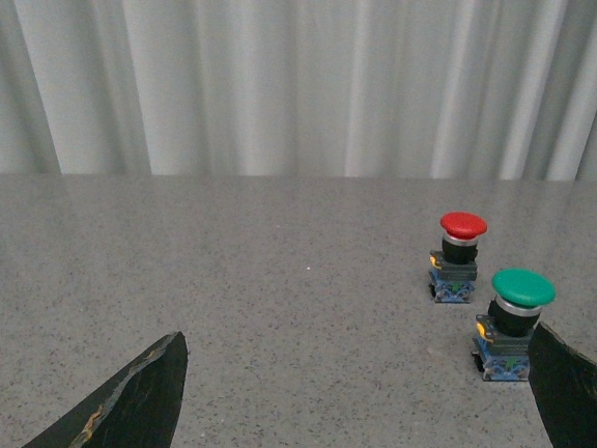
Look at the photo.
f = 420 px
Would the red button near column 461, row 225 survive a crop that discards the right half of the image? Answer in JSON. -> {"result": "no"}
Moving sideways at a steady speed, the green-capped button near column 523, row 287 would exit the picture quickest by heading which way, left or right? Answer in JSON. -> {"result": "right"}
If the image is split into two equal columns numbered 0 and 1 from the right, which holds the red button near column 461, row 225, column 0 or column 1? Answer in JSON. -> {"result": "column 0"}
